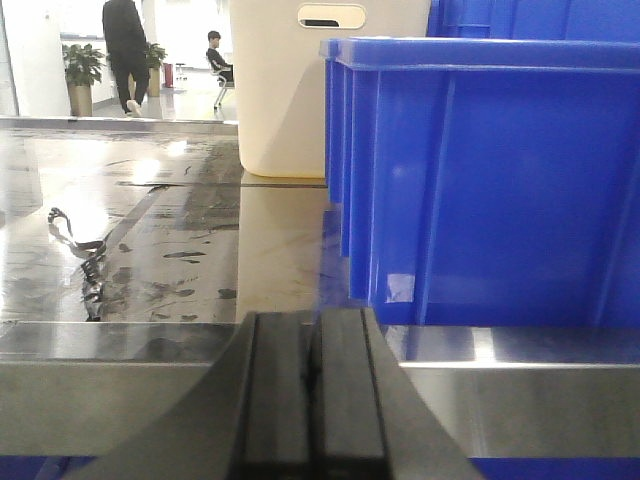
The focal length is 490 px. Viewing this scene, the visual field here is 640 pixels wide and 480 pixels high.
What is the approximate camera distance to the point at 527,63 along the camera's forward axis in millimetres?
230

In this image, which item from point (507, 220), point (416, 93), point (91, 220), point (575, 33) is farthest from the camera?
point (575, 33)

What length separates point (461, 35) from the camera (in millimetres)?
590

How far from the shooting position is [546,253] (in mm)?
274

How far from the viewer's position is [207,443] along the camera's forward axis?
68 millimetres

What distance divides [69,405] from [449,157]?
0.229 metres

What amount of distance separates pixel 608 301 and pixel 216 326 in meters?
0.221

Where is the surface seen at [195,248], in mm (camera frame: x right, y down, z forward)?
(-98, 27, 419)

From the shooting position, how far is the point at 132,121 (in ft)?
3.003

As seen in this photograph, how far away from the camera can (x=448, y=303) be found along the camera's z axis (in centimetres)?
28.3

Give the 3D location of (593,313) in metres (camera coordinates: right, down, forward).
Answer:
(0.162, 0.055, 0.285)

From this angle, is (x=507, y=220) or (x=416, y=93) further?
(x=507, y=220)

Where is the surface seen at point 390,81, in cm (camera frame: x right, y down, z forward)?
(3.9, -6.7, 24.3)

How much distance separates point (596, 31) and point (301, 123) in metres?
0.382

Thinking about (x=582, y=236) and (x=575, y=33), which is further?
(x=575, y=33)

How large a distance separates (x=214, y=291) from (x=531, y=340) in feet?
0.667

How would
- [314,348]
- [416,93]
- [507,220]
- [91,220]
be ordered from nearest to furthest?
[314,348], [416,93], [507,220], [91,220]

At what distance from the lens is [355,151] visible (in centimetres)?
27.0

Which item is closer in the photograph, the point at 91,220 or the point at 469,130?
the point at 469,130

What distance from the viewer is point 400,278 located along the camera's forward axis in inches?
11.01

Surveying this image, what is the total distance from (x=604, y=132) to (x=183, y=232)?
1.106 feet

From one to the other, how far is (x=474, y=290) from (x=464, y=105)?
4.11 inches

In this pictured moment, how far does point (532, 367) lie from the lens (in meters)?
0.245
